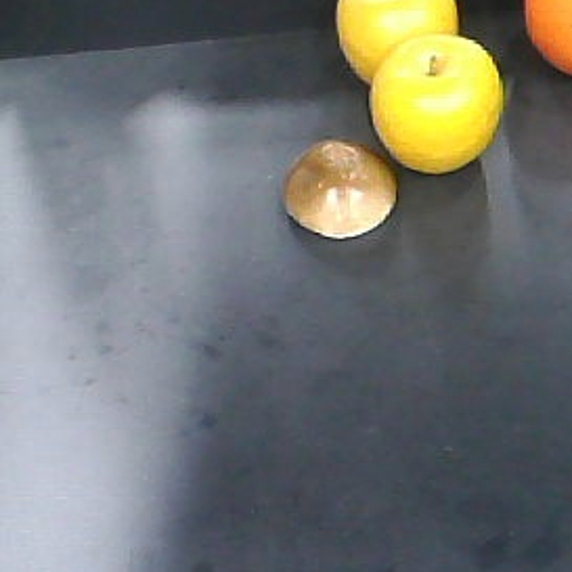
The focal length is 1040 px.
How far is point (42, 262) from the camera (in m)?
0.63
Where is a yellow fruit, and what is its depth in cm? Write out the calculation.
Location: (436, 95)
Edge pixels: (435, 36), (435, 172)
Size in the image = 172 − 36 = 136 px
True size ≈ 7.9 cm
Distance from the camera = focal length × true size / size in the image = 1040 × 7.9 / 136 = 60.4 cm
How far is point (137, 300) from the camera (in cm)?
61.0
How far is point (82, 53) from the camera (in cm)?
74.5
